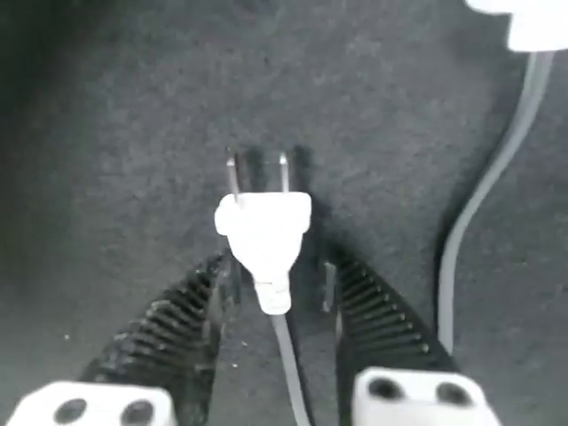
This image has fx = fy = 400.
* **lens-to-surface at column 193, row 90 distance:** 9.6 centimetres
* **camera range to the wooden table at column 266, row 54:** can't see any wooden table
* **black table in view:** yes
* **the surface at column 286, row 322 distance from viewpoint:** 13.2 centimetres
